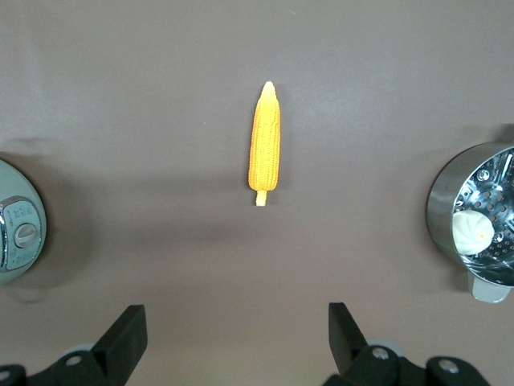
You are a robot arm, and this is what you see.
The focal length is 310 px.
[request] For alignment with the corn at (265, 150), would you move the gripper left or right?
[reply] right
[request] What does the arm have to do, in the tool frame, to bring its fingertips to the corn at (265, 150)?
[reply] right 2.5 cm; up 9.0 cm; forward 35.5 cm
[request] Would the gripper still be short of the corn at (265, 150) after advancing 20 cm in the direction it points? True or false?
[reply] true
